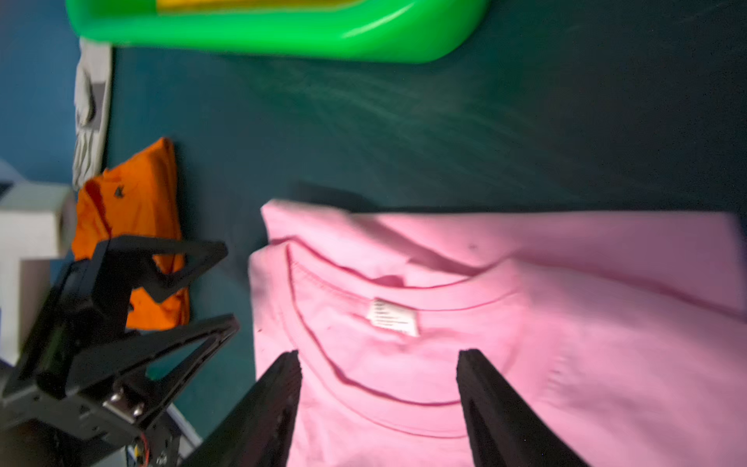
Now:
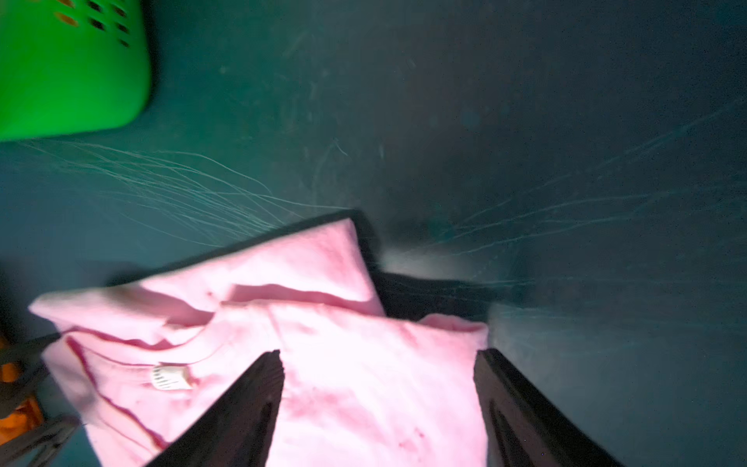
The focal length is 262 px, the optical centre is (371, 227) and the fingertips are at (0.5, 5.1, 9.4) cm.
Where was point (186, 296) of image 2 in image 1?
[438, 242]
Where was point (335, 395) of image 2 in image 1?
[635, 402]
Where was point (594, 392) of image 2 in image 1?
out of view
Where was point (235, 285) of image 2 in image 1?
[518, 246]
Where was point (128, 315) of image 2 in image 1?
[369, 241]
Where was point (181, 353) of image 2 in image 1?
[417, 296]
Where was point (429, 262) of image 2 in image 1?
out of view
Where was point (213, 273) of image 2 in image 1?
[488, 228]
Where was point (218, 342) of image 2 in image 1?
[485, 297]
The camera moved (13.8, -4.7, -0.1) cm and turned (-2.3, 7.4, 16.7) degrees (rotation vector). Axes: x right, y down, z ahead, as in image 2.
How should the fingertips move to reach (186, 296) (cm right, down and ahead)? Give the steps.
Match in image 1: (438, 242)
Lens distortion: small
Corrected for the turn = (438, 242) rotated by (2.3, -7.4, -16.7) degrees = (403, 217)
Parallax in x = 403 - 186 = 217 px
Pixels from centre = 403 - 371 = 32 px
Depth = (focal length × move right - pixels from centre × move ahead) / parallax = (262 × 13.8 - 32 × (-0.1)) / 217 = (3615.6 - (-3.2)) / 217 = 3618.8 / 217 = 16.7 cm
Right of the camera ≈ -11.9 cm
Down from the camera ≈ 4.1 cm
Offset = (right, down, depth) - fingertips = (-11.9, 4.1, 16.7) - (0.5, 5.1, 9.4) = (-12.4, -1.0, 7.3) cm
Would the fingertips close on that exact spot? no
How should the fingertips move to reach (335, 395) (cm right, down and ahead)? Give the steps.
Match in image 1: (635, 402)
Lens distortion: small
Corrected for the turn = (635, 402) rotated by (2.3, -7.4, -16.7) degrees = (602, 301)
Parallax in x = 602 - 335 = 267 px
Pixels from centre = 602 - 371 = 231 px
Depth = (focal length × move right - pixels from centre × move ahead) / parallax = (262 × 13.8 - 231 × (-0.1)) / 267 = (3615.6 - (-23.1)) / 267 = 3638.7 / 267 = 13.6 cm
Right of the camera ≈ -1.9 cm
Down from the camera ≈ 8.2 cm
Offset = (right, down, depth) - fingertips = (-1.9, 8.2, 13.6) - (0.5, 5.1, 9.4) = (-2.4, 3.1, 4.2) cm
Would the fingertips close on that exact spot? no
